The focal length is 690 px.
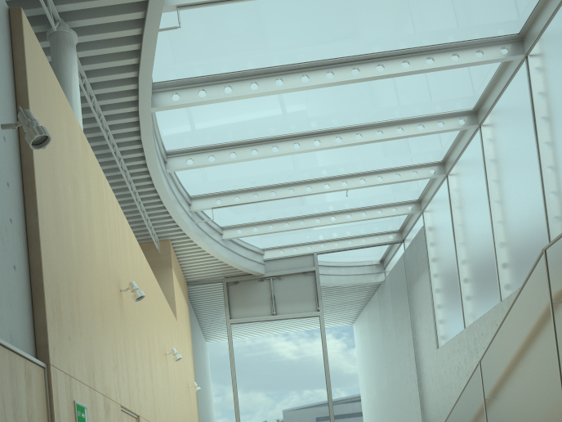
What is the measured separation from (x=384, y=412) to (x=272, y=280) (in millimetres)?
3712

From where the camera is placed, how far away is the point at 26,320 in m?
3.76

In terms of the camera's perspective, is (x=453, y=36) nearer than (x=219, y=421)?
Yes

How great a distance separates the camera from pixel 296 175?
1192 cm

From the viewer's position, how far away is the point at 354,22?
8364mm

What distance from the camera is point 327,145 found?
1059cm

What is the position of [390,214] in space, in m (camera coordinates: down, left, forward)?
(0.08, -2.10, 13.94)

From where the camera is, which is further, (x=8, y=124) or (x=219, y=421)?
(x=219, y=421)

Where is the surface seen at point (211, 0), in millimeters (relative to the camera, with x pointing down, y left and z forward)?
(-1797, 621, 7227)

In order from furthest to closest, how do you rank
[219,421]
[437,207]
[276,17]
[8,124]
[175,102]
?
[219,421] → [437,207] → [175,102] → [276,17] → [8,124]

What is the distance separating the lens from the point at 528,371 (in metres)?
5.01

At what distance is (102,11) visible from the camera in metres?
6.71

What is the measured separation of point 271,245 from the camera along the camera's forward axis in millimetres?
15224

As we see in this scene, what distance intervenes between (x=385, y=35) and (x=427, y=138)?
10.1 feet

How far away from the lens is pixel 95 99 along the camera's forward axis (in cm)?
783

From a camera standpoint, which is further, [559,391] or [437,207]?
[437,207]

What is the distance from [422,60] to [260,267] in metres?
6.95

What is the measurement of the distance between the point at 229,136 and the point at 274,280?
5.48 meters

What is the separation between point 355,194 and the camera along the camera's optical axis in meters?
13.2

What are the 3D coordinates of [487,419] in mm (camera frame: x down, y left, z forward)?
(1762, -1823, 5866)

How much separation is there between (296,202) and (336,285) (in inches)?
112

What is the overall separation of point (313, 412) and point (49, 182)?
1072 centimetres

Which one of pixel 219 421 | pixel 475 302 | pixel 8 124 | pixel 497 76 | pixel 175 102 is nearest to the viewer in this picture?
pixel 8 124
